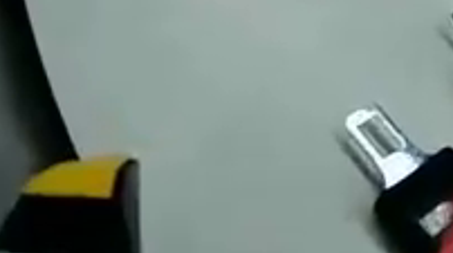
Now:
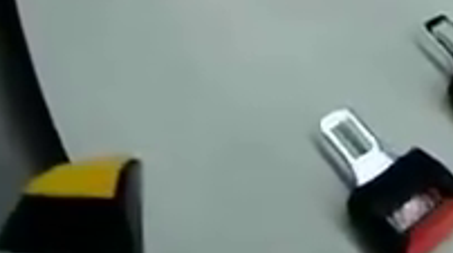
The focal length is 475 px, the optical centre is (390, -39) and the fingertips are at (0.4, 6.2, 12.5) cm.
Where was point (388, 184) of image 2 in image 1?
[418, 185]
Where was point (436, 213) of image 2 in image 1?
out of view
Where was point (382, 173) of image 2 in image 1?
[412, 173]
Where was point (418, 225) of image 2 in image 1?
[450, 227]
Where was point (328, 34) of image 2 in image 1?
[351, 26]
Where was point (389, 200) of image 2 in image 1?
[419, 202]
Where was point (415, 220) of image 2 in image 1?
[448, 223]
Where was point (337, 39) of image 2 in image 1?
[360, 31]
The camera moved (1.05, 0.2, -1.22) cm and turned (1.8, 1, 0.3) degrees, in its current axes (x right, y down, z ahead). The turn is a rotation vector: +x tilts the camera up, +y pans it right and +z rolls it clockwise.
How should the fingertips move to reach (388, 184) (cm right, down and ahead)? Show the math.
In image 1: (418, 185)
Lens distortion: too large to triangulate
Depth ≈ 20.6 cm
Right of the camera ≈ -0.1 cm
Down from the camera ≈ 10.5 cm
Offset = (right, down, depth) - fingertips = (-0.1, 10.5, 20.6) - (0.4, 6.2, 12.5) = (-0.5, 4.3, 8.1) cm
Between the fingers? no
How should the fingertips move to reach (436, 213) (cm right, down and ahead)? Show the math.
In image 1: out of view, so can't triangulate
Depth ≈ 19.7 cm
Right of the camera ≈ 2.1 cm
Down from the camera ≈ 11.7 cm
Offset = (right, down, depth) - fingertips = (2.1, 11.7, 19.7) - (0.4, 6.2, 12.5) = (1.7, 5.5, 7.2) cm
Between the fingers? no
